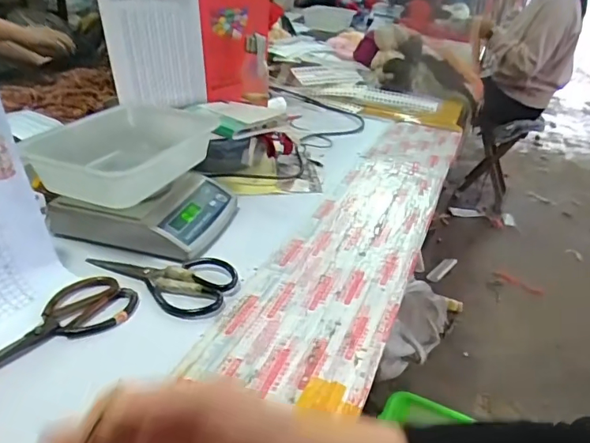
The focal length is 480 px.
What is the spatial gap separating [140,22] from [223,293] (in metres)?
0.61

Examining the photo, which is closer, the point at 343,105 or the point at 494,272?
the point at 343,105

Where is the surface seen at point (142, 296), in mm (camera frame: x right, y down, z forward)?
(-200, 98, 647)

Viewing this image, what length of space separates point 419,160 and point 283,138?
0.34 m

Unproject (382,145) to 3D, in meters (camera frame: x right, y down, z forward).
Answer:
(0.227, -0.195, 1.230)

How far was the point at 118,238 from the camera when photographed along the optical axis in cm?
74.0

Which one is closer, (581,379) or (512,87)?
(581,379)

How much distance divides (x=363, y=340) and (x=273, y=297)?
14.2 centimetres

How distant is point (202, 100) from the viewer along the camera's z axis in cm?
110.7

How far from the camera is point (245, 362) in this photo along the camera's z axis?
0.56 meters

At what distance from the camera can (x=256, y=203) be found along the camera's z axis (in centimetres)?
91.8

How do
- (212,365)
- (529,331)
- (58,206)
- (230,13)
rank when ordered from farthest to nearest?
(529,331)
(230,13)
(58,206)
(212,365)

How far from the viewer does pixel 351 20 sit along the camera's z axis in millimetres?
2448

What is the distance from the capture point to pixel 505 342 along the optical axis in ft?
5.18

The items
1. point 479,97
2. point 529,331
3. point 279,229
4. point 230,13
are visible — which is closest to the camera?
point 279,229

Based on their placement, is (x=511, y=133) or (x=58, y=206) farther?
(x=511, y=133)

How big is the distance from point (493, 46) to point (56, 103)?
5.985 ft

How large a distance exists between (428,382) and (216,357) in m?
0.95

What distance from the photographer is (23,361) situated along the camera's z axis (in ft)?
1.79

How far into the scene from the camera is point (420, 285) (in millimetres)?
1176

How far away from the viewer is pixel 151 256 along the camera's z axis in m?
0.73

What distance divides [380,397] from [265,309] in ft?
2.64

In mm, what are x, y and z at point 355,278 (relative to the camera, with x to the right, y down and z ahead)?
(90, 85, 712)
